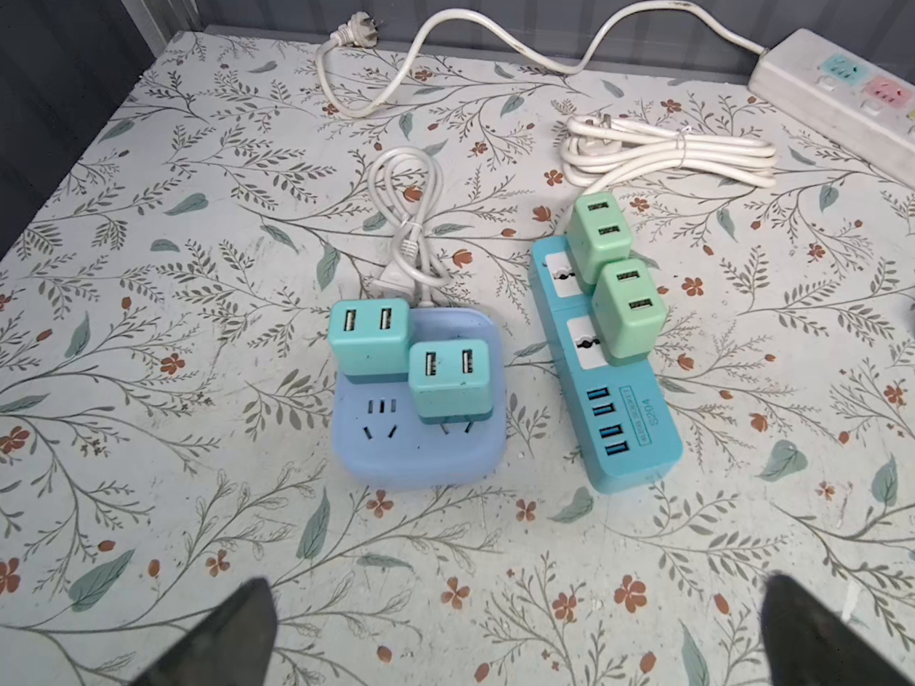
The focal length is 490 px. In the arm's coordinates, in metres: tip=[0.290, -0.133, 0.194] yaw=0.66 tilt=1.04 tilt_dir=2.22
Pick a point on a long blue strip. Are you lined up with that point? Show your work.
Long blue strip: at (630, 440)
Spot straight below the gripper: (501, 643)
Offset right in the picture ~ 0.070 m
Offset up in the picture ~ 0.089 m
Picture right, in the arm's axes = (cos(yaw), sin(yaw)) = (cos(0.66), sin(0.66)) = (0.790, 0.613)
Picture up, in the arm's axes = (-sin(yaw), cos(yaw)) = (-0.613, 0.790)
Move = offset right * picture right + offset up * picture up = 0.070 * (0.790, 0.613) + 0.089 * (-0.613, 0.790) = (0.001, 0.113) m
Goal = tip + move = (0.290, -0.133) + (0.001, 0.113) = (0.291, -0.020) m
Distance to move = sqrt(0.001**2 + 0.113**2) = 0.113 m
Lined up (within 0.02 m)? 0.113 >= 0.02, so no
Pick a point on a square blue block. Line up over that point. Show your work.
Square blue block: at (377, 437)
Spot straight below the gripper: (501, 643)
Offset right in the picture ~ -0.069 m
Offset up in the picture ~ 0.089 m
Picture right, in the arm's axes = (cos(yaw), sin(yaw)) = (cos(0.66), sin(0.66)) = (0.790, 0.613)
Picture up, in the arm's axes = (-sin(yaw), cos(yaw)) = (-0.613, 0.790)
Move = offset right * picture right + offset up * picture up = -0.069 * (0.790, 0.613) + 0.089 * (-0.613, 0.790) = (-0.109, 0.028) m
Goal = tip + move = (0.290, -0.133) + (-0.109, 0.028) = (0.181, -0.105) m
Distance to move = sqrt((-0.109)**2 + 0.028**2) = 0.113 m
Lined up to begin with (within 0.02 m)? 0.113 >= 0.02, so no
